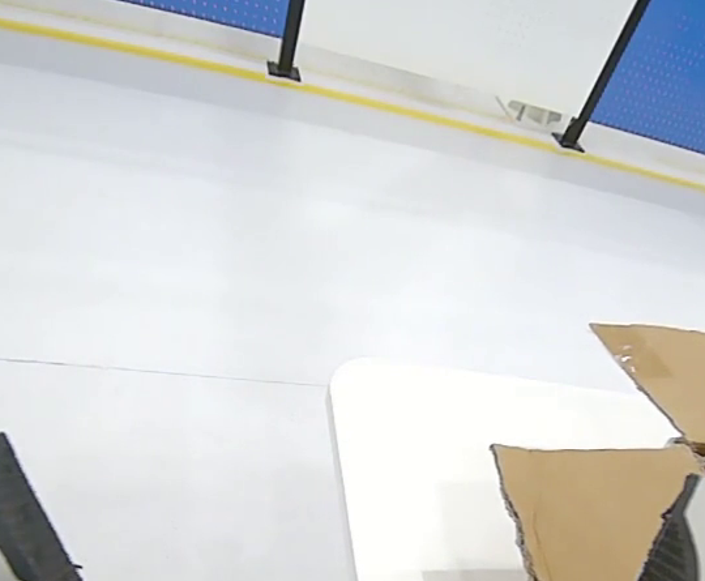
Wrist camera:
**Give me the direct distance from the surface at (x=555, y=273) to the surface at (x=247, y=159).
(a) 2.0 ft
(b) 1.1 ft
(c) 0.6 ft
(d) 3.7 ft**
d

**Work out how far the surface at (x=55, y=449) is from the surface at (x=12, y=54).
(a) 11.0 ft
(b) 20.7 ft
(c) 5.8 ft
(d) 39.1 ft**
c

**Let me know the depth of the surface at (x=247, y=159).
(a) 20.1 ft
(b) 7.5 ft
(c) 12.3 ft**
b

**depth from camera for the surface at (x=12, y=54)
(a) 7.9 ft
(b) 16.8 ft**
a

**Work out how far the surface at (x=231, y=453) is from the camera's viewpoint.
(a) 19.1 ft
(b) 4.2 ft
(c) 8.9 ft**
b

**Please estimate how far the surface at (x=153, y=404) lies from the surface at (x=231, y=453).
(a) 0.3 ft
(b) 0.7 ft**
b

